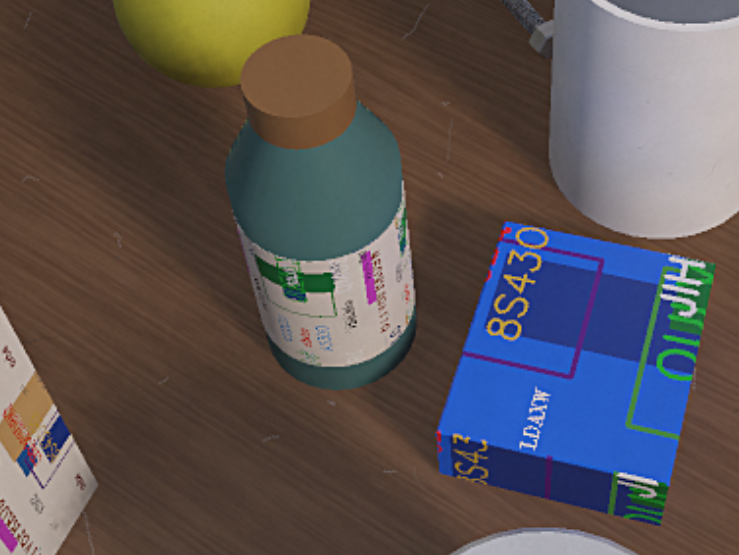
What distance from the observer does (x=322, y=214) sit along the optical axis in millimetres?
387

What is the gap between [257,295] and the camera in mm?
438

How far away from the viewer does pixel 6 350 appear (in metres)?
0.37

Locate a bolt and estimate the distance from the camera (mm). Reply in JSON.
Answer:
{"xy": [516, 6], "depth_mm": 542}

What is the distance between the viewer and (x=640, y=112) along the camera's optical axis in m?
0.43

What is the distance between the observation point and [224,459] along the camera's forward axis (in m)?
0.45

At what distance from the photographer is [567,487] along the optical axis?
420mm

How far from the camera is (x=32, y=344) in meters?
0.48

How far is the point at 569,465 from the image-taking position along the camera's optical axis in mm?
408

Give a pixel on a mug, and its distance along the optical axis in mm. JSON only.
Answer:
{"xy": [681, 91], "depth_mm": 421}

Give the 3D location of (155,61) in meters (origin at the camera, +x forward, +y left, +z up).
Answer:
(0.512, 0.078, 0.079)
